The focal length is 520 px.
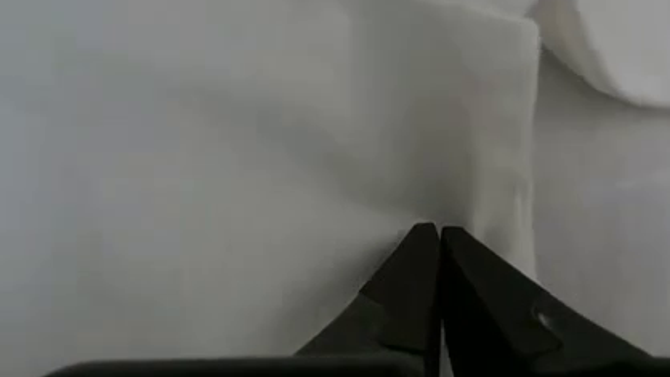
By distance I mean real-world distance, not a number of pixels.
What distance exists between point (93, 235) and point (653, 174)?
5.02 inches

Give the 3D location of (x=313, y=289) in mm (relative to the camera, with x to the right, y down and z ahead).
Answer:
(-4, 21, 113)

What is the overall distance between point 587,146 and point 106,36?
114mm

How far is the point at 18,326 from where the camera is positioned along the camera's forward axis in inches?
4.23

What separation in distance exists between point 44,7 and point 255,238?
0.068 meters

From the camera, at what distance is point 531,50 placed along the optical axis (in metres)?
0.117

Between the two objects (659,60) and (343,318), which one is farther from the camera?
(659,60)

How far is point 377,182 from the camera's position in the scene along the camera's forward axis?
0.118m

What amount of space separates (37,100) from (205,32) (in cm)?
3.7

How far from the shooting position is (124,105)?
0.116 meters

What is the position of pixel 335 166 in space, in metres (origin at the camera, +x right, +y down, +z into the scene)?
(0.000, -0.005, 0.118)

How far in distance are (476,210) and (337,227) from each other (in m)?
0.032

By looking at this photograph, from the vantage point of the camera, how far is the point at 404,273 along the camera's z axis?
0.082 meters

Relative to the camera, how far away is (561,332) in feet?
0.202

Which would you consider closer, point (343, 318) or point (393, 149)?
point (343, 318)

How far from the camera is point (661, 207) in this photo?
118mm

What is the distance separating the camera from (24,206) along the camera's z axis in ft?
0.365

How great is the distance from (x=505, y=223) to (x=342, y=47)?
56 millimetres

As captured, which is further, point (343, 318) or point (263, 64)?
point (263, 64)

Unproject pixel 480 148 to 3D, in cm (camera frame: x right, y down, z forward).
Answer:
(3.4, -0.9, 11.7)

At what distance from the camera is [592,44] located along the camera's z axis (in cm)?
12.3
